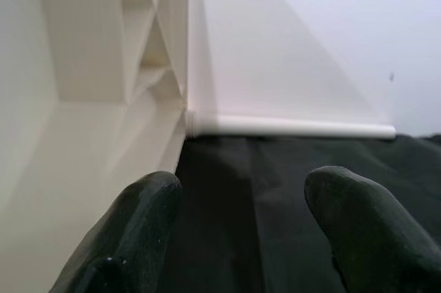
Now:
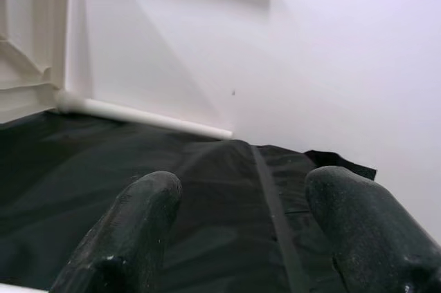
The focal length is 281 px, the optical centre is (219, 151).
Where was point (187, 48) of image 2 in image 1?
[333, 30]
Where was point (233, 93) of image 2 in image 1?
[391, 79]
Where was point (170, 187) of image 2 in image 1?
on the gripper
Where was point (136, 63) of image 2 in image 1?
[266, 61]
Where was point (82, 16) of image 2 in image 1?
[198, 13]
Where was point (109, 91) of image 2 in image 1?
[234, 101]
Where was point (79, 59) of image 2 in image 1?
[196, 68]
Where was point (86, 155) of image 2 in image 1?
hidden
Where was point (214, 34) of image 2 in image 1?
[369, 6]
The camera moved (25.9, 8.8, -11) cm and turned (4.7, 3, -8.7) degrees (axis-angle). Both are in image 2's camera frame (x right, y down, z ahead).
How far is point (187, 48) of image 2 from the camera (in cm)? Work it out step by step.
Match in image 1: (333, 30)
Lens distortion: small
With the camera's turn undone = (333, 30) rotated by (-4.7, -3, 8.7) degrees = (328, 75)
Disparity in x = 328 - 187 = 141 px
Pixels from centre = 328 - 219 = 109 px
Depth = (focal length * move right - pixels from centre * move ahead) / disparity = (281 * 25.9 - 109 * (-11)) / 141 = (7277.9 - (-1199)) / 141 = 8476.9 / 141 = 60.1 cm
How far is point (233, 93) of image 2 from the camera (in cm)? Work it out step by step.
Match in image 1: (391, 79)
Lens distortion: small
With the camera's turn undone = (391, 79) rotated by (-4.7, -3, 8.7) degrees = (376, 129)
Disparity in x = 376 - 233 = 143 px
Pixels from centre = 376 - 219 = 157 px
Depth = (focal length * move right - pixels from centre * move ahead) / disparity = (281 * 25.9 - 157 * (-11)) / 143 = (7277.9 - (-1727)) / 143 = 9004.9 / 143 = 63.0 cm
